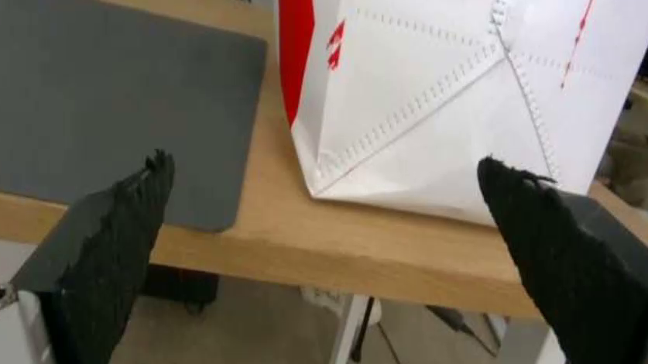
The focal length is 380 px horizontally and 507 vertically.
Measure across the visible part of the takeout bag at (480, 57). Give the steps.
Physical size ≈ 23.2 cm
Edge pixels: (279, 57), (644, 57)
Apparent size = 644 - 279 = 365 px
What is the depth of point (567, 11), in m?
0.22
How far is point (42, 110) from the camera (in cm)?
27.7
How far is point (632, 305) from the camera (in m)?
0.07
